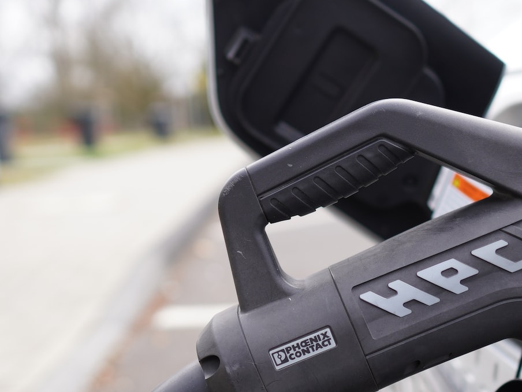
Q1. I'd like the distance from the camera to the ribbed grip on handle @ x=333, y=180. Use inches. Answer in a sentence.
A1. Its depth is about 17.3 in.

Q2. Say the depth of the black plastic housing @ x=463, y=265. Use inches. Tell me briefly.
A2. Approximately 16.7 in.

